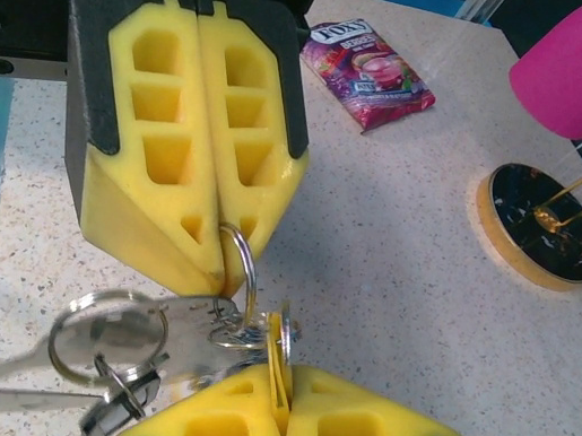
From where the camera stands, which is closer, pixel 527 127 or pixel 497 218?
pixel 497 218

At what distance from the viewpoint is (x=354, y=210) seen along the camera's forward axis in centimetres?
42.5

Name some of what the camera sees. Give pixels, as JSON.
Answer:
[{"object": "silvery wire keyring", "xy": [245, 262]}]

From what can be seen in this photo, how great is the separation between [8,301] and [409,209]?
356mm

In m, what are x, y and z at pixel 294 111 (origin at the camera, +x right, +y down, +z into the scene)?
(0.001, -0.026, 0.107)

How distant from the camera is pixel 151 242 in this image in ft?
0.298

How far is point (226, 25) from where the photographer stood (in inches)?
4.01

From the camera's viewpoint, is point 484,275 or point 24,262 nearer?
point 24,262

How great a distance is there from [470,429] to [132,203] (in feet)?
1.167

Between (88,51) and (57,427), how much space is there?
245 millimetres

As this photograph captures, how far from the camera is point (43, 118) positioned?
1.163ft

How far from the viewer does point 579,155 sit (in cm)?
63.9

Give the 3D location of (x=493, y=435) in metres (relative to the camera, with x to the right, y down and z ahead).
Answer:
(0.162, 0.174, 0.352)

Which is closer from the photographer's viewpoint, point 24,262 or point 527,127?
point 24,262

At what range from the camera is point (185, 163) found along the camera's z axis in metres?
0.096

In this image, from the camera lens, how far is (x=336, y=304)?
1.191 feet

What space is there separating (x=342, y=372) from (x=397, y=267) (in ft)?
0.379

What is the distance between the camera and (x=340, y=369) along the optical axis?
33.8 cm
